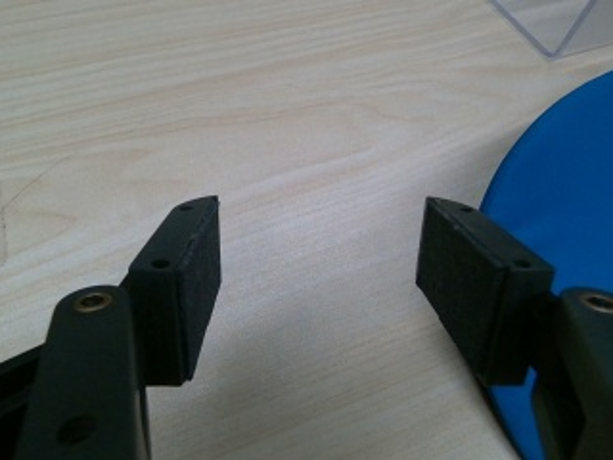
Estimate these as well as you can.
the blue cap near x=596, y=202 depth (from camera) (meters) = 0.14
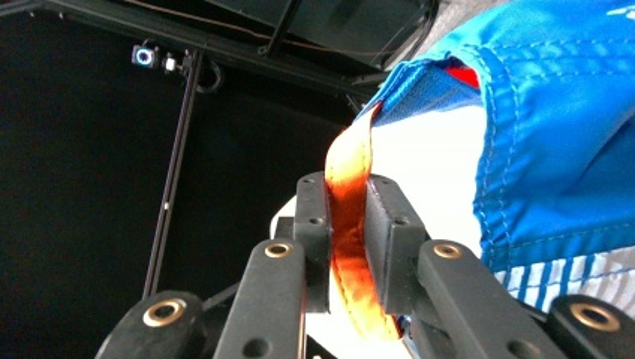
the orange-red strap near x=349, y=231 depth (from camera) (meters) = 0.14
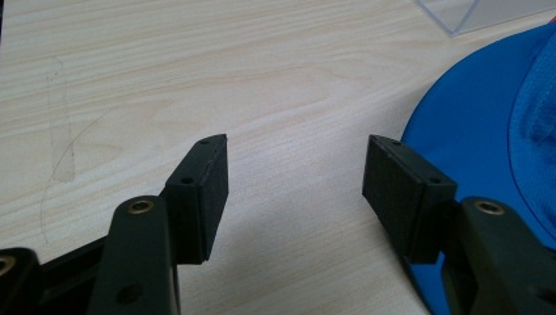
the blue brim near x=485, y=131 depth (from camera) (meters) = 0.13
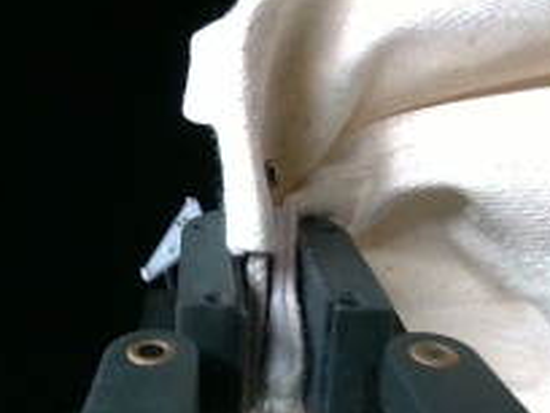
the point at x=103, y=17 depth (from camera) (meters) = 1.23
